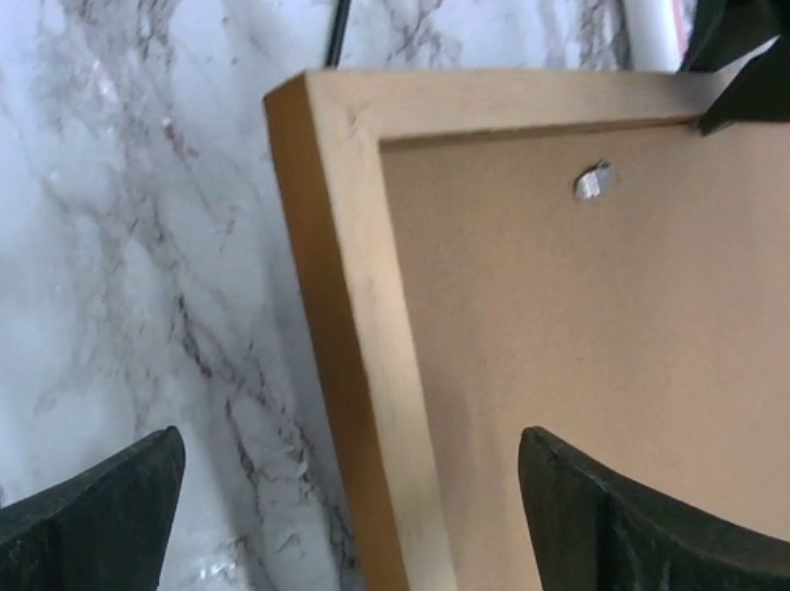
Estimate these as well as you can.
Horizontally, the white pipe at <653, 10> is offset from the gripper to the right.
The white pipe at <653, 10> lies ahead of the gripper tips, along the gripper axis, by 9.9 inches.
